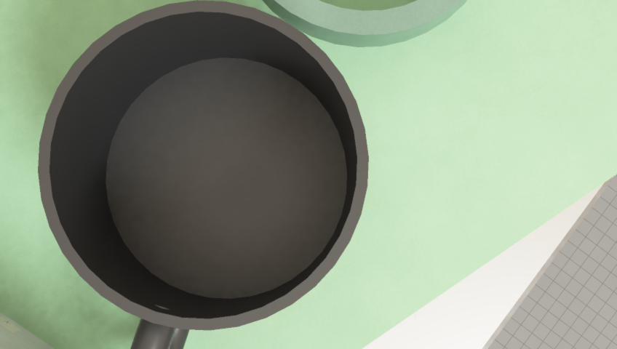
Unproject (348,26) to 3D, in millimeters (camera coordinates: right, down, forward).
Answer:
(12, -47, 347)

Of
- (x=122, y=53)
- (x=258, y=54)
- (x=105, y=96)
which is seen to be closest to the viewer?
(x=122, y=53)

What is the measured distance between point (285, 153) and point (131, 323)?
7.7 cm

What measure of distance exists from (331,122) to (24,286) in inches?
4.56

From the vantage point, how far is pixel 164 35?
1.019 feet

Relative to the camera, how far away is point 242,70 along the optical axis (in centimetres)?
36.6

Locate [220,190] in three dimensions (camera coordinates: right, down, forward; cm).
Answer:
(-2.9, 0.5, 36.4)

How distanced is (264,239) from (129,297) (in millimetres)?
82

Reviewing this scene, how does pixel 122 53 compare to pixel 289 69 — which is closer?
pixel 122 53

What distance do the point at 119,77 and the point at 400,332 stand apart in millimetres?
126

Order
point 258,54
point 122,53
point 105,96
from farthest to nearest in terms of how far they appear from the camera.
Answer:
point 258,54, point 105,96, point 122,53

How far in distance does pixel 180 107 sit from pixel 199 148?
0.015m

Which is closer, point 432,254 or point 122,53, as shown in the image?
point 122,53

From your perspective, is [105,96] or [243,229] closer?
[105,96]

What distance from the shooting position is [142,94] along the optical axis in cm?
36.6

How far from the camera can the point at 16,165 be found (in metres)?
0.369

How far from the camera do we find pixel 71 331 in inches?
14.42

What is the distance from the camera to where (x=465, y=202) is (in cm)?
36.8

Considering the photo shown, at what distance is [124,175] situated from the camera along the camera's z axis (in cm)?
36.5

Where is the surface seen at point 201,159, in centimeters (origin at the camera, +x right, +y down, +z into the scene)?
(-3.6, -0.5, 36.5)

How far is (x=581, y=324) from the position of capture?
1019 millimetres

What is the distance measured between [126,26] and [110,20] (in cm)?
8.7

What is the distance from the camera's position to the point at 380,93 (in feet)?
1.213
